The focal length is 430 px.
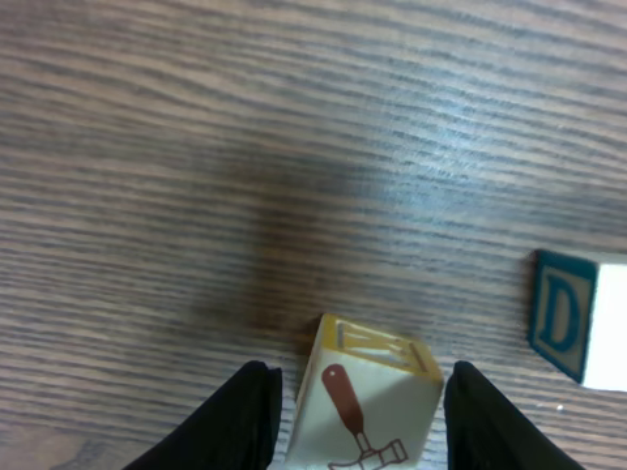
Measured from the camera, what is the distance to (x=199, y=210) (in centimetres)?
12.3

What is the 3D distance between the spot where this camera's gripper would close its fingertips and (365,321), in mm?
30

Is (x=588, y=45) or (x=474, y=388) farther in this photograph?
(x=588, y=45)

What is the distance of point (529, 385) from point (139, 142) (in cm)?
13.3

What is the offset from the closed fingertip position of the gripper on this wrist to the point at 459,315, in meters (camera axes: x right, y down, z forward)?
(0.036, -0.010, 0.026)

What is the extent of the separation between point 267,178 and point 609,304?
0.091 meters

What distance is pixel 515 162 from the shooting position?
11.7cm

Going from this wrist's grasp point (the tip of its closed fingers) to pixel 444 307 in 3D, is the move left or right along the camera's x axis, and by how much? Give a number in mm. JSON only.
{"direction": "right", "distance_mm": 31}

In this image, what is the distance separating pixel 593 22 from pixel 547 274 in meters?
0.073

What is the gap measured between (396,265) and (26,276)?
0.106m

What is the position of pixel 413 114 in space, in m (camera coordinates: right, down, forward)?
(0.028, -0.034, 0.118)

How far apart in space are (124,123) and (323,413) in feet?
0.310

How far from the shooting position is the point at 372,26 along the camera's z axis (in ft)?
0.383

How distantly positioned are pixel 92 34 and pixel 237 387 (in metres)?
0.104

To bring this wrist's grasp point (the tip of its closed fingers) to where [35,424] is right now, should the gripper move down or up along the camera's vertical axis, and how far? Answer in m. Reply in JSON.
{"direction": "down", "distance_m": 0.022}

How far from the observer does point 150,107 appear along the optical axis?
122 millimetres

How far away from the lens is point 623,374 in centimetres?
9.0

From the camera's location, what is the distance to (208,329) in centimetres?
12.5

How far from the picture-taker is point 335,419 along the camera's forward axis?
8.2 cm

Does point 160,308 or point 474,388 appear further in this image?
point 160,308

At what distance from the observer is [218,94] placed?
0.120 m

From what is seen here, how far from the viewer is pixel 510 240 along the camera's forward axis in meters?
0.119

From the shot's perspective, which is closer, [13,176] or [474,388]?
[474,388]

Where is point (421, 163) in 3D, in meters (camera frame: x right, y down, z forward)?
(0.031, -0.020, 0.118)

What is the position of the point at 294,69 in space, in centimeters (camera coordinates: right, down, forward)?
(-0.5, -4.6, 11.9)
